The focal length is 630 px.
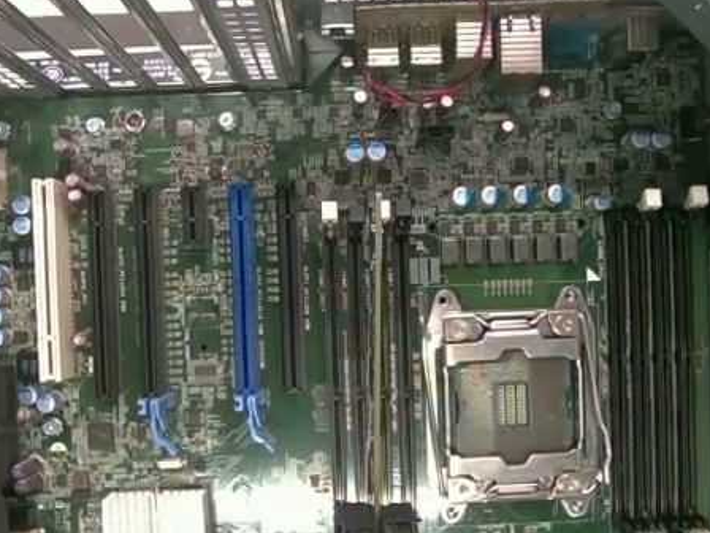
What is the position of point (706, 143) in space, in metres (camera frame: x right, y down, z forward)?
(0.158, -0.055, 0.283)

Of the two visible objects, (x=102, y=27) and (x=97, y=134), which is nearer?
(x=102, y=27)

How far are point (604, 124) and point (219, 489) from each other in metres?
0.237

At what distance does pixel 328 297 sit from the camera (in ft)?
0.906

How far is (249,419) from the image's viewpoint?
268 millimetres

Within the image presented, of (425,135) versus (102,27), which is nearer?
(102,27)

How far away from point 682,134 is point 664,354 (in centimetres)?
9.9

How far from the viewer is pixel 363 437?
274mm

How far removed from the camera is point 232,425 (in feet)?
0.899

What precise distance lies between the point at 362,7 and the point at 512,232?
0.372 ft

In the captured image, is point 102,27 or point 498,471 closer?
point 102,27

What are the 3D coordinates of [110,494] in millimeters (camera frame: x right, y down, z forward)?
(-107, 99, 266)

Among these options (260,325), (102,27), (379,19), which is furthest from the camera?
(260,325)

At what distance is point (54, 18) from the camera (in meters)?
0.200

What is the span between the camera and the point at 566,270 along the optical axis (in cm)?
28.0

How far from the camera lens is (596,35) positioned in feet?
0.899

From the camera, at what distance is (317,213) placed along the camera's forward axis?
0.909 feet

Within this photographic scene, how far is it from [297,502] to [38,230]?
16.2cm

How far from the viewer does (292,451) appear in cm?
27.4

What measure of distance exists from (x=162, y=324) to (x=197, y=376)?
2.8cm

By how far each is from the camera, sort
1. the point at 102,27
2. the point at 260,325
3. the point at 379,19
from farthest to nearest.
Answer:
the point at 260,325, the point at 379,19, the point at 102,27

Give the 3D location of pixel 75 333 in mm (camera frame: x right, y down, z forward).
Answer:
(-121, 29, 267)

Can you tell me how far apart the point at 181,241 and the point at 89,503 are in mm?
124
